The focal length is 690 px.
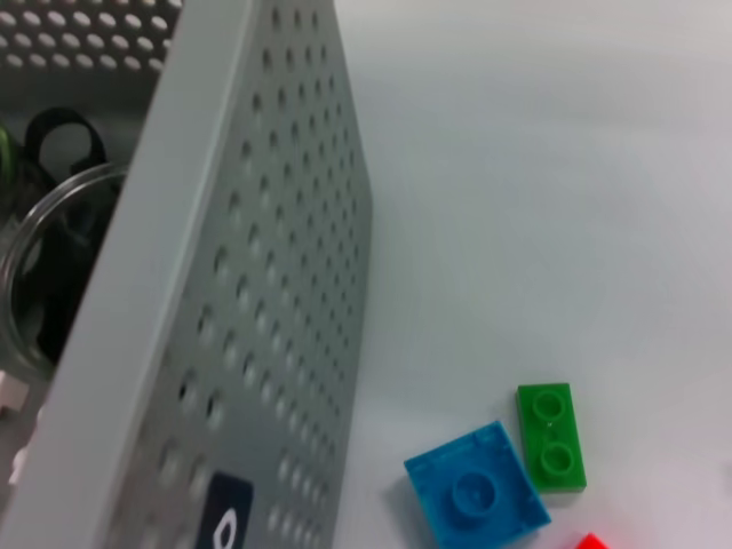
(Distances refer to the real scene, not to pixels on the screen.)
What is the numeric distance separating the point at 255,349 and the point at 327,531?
0.289 ft

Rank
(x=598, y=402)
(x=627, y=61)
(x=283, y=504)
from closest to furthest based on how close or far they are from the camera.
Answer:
(x=283, y=504) → (x=598, y=402) → (x=627, y=61)

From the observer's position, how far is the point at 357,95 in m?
0.280

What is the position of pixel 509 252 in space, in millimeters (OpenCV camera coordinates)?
(52, -9, 242)

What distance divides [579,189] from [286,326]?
0.147m

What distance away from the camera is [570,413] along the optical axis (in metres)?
0.209

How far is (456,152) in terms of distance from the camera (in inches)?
10.32

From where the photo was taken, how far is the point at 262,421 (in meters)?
0.130

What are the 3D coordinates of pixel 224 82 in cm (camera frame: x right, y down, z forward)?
(-1.7, -2.4, 8.7)

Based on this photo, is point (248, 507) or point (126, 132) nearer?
point (248, 507)

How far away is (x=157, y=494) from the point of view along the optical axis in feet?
0.298

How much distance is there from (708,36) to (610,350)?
13.5 centimetres

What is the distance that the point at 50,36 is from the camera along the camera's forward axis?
251 mm

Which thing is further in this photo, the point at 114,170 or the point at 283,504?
the point at 114,170

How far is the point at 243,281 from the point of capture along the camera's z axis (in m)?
0.116

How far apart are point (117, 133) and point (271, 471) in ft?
0.646

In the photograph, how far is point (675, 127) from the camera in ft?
0.829

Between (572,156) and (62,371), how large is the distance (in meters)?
0.218

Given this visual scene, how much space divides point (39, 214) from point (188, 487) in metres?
0.145

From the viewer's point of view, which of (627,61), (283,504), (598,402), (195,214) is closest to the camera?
(195,214)

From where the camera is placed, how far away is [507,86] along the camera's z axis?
27.1cm

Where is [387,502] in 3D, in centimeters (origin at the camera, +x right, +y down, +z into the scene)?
(0.9, 6.8, 21.4)

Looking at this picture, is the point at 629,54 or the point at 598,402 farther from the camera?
the point at 629,54
